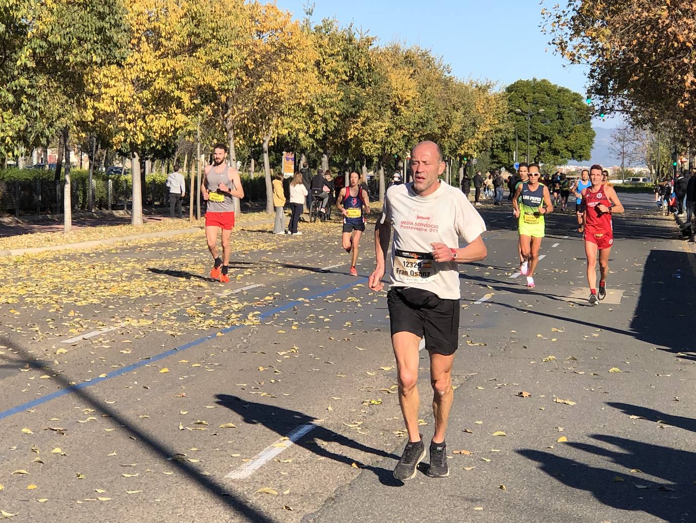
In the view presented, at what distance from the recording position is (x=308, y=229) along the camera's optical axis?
31.4 meters

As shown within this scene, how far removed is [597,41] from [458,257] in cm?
2294

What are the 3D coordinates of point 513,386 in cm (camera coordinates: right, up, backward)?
(136, -102, -787)

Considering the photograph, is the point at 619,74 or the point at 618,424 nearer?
the point at 618,424

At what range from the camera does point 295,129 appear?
38.6 meters

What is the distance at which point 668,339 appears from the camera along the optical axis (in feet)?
34.3

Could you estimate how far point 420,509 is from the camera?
4922 millimetres

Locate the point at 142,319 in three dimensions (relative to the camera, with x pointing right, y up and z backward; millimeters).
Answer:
(-2403, -676, -11227)

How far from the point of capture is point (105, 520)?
184 inches

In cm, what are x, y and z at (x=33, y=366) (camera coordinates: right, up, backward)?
(-279, -93, -849)

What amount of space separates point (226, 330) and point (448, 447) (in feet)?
15.7

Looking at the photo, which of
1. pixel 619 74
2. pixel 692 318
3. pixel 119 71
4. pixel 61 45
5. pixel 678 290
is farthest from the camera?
pixel 619 74

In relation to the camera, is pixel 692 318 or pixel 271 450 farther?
pixel 692 318

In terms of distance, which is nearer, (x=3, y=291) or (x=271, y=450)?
(x=271, y=450)

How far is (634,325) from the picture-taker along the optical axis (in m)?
11.4

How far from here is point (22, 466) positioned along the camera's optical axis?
5559 millimetres

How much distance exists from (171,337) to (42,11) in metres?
12.8

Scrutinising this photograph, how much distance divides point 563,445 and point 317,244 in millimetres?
18267

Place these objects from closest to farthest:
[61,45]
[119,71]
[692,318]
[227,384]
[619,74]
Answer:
[227,384] < [692,318] < [61,45] < [119,71] < [619,74]

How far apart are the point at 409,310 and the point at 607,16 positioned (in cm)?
2288

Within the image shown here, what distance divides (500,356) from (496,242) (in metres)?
16.8

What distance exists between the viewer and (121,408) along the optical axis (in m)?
6.98

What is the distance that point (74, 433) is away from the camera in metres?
6.29
